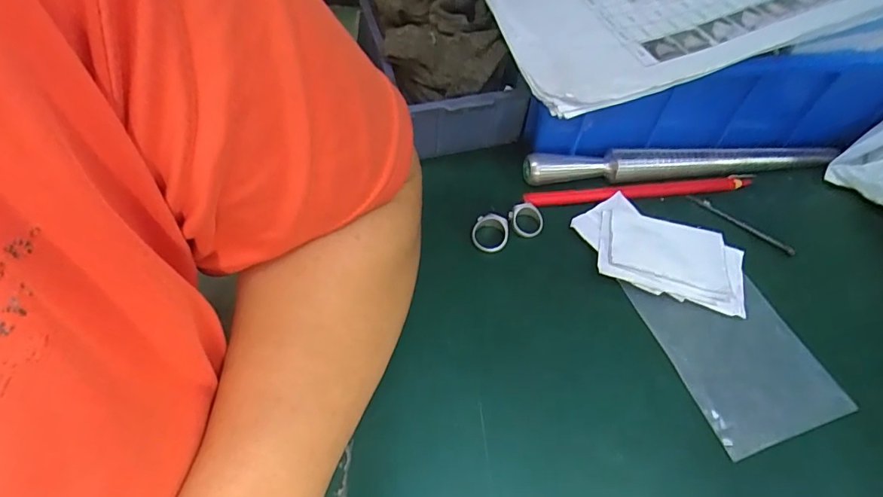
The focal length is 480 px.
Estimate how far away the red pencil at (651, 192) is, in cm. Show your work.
Edge pixels: (522, 201), (750, 182)
Real size across the view ~ 15.9 cm
Size in pixels = sqrt((750 - 522)**2 + (201 - 182)**2) = 229 px
Depth = focal length * real size / size in pixels = 480 * 15.9 / 229 = 33.3 cm
